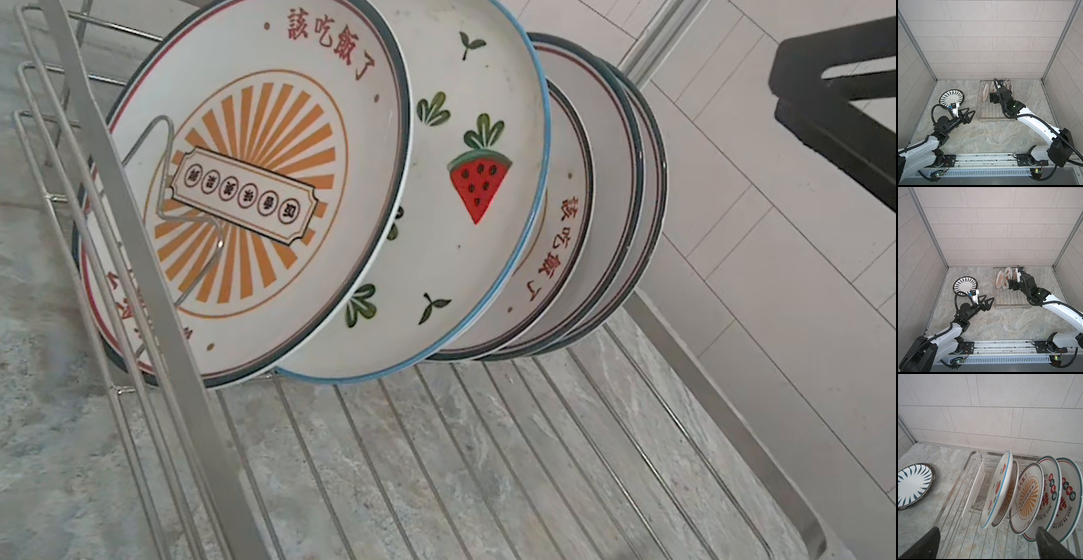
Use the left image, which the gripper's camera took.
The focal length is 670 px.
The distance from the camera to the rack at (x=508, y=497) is 412 millimetres.
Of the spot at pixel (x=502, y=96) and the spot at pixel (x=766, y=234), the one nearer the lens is the spot at pixel (x=502, y=96).
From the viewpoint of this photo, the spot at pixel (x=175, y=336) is 217 millimetres away.
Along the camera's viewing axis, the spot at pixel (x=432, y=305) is 320 millimetres out.
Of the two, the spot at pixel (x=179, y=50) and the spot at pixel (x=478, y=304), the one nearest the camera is the spot at pixel (x=478, y=304).
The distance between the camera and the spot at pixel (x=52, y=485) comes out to 285 millimetres.
